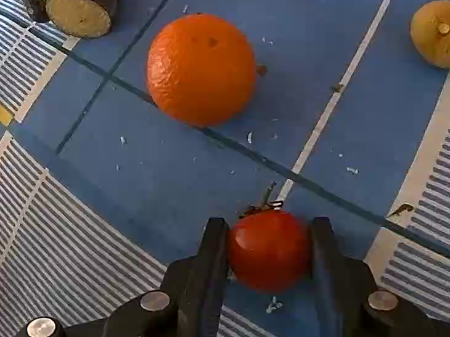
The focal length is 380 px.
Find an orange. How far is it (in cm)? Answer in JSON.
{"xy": [201, 63], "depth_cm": 11.8}
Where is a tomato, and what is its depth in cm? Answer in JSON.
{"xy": [267, 243], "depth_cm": 10.6}
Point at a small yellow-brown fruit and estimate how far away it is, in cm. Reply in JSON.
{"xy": [445, 32], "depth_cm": 12.0}
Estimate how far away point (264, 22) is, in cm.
15.7
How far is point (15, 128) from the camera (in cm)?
15.9
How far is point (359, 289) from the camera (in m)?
0.084
